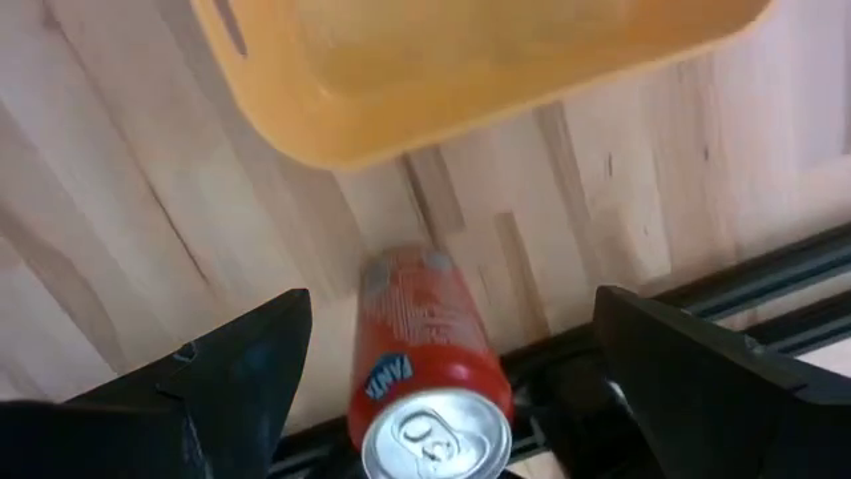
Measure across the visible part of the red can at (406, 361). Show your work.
True size ≈ 5.9 cm
Opposite edges: (354, 361), (499, 361)
Size in the image = 499 − 354 = 145 px
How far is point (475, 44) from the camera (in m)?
0.22
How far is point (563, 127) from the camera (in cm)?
24.5
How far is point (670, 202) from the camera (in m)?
0.27
